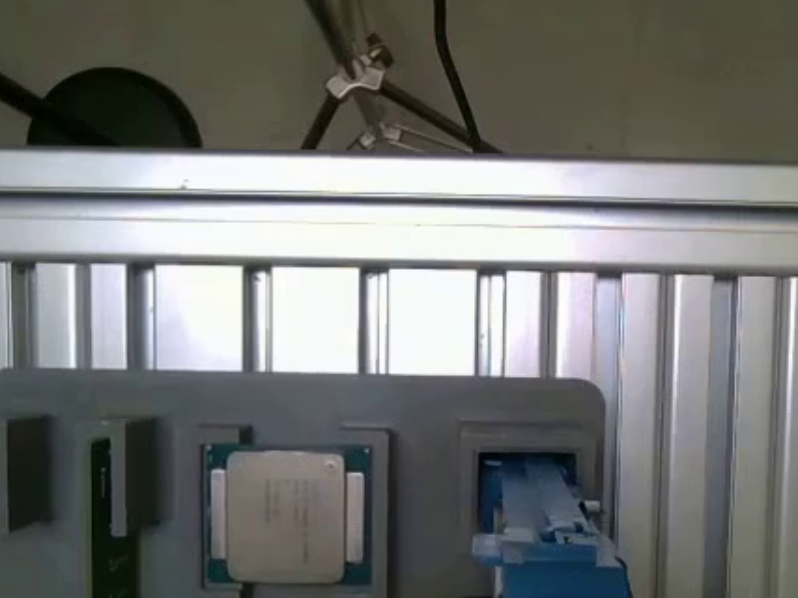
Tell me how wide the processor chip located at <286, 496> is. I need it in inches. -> 1.5 in
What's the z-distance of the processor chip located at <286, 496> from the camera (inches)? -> 9.2 in
